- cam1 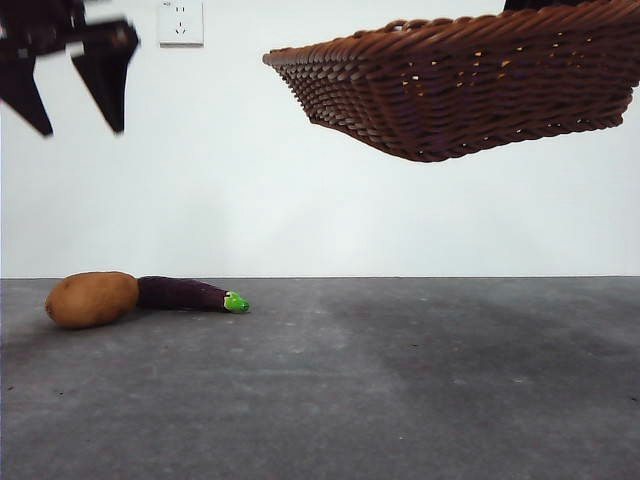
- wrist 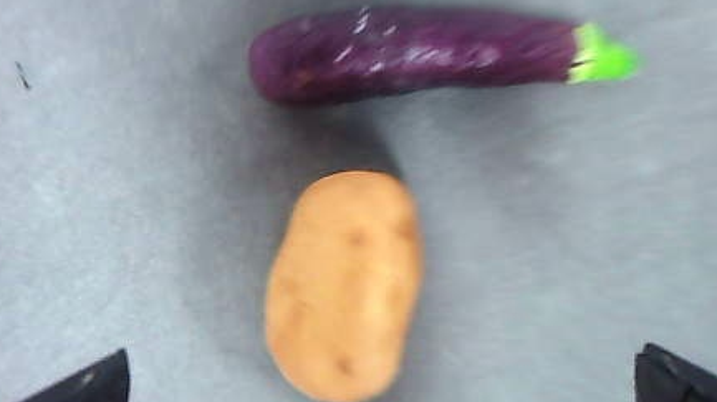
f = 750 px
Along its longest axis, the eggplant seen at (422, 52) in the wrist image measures sixteen centimetres.
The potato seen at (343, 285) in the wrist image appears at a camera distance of twenty-eight centimetres.
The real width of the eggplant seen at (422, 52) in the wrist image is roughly three centimetres.
